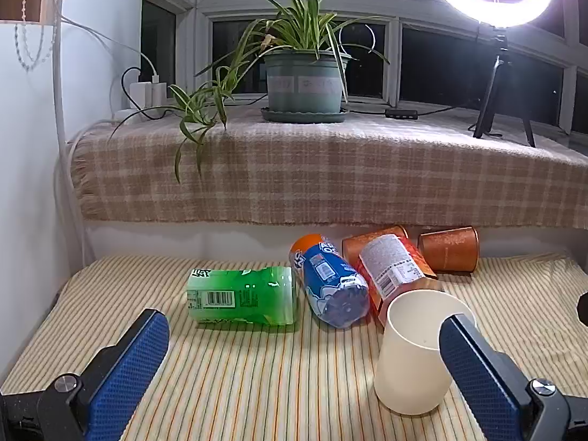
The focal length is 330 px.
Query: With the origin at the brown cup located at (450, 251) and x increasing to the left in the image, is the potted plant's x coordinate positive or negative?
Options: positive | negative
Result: positive
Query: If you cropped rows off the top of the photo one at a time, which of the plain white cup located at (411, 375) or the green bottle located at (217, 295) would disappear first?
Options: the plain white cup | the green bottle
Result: the green bottle
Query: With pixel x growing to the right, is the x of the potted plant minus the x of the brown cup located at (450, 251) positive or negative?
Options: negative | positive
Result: negative
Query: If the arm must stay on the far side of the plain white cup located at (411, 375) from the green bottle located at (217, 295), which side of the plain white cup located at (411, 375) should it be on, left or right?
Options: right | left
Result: right
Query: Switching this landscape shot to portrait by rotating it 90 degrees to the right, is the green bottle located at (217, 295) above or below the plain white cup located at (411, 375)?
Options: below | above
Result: above
